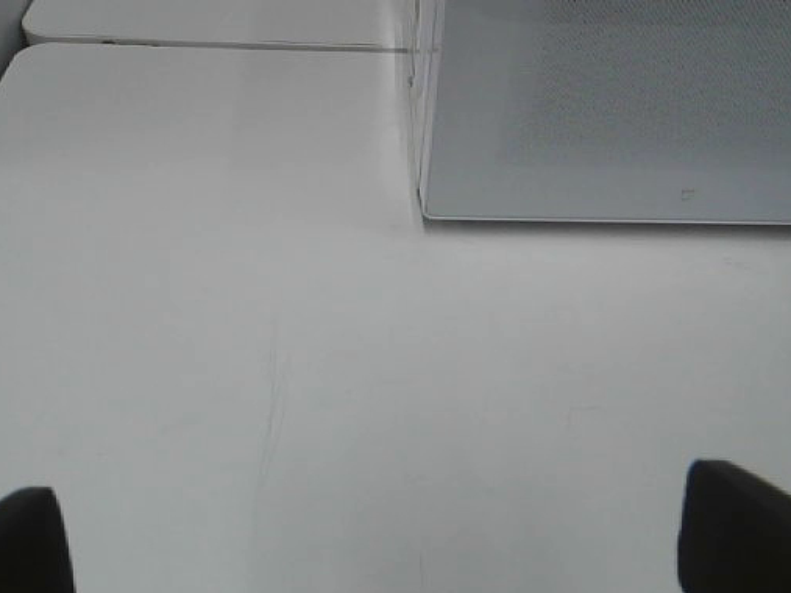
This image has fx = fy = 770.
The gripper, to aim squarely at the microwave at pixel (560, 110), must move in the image up.
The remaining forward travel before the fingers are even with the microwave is 38.8 centimeters.
